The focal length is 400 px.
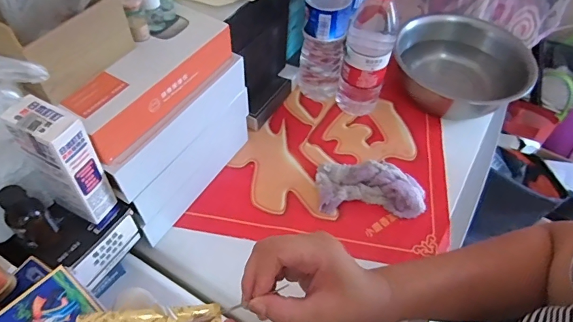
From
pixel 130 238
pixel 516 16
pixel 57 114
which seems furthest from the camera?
pixel 516 16

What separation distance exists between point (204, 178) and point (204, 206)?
38 millimetres

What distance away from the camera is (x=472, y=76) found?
24.99 inches

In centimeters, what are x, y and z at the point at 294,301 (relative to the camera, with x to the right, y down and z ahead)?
(0.6, 10.6, 30.2)

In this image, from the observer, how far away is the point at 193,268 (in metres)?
0.464

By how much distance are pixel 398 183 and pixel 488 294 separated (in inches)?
6.85

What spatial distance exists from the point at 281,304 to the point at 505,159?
95.7 centimetres

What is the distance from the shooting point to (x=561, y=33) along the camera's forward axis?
137.6 cm

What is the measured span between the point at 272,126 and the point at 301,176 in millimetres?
97

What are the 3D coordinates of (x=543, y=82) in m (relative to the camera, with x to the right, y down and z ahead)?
(0.766, -0.234, 1.201)

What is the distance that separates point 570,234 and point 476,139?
0.816 feet

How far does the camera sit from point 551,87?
1.203m

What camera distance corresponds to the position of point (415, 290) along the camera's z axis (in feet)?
1.129

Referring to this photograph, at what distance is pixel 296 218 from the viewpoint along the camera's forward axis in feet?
1.655

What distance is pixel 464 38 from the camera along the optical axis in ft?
2.191

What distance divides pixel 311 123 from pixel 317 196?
12.9cm

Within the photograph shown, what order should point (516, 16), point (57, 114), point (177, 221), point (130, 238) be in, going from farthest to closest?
point (516, 16) > point (177, 221) > point (130, 238) > point (57, 114)

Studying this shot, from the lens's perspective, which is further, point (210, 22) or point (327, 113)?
point (327, 113)

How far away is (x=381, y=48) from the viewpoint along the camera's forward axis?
0.560 meters

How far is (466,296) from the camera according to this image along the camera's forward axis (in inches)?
14.29

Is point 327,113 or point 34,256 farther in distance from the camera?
point 327,113

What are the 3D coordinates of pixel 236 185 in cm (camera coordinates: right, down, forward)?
(-6.6, 3.2, 53.1)

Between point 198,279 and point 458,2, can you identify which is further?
point 458,2
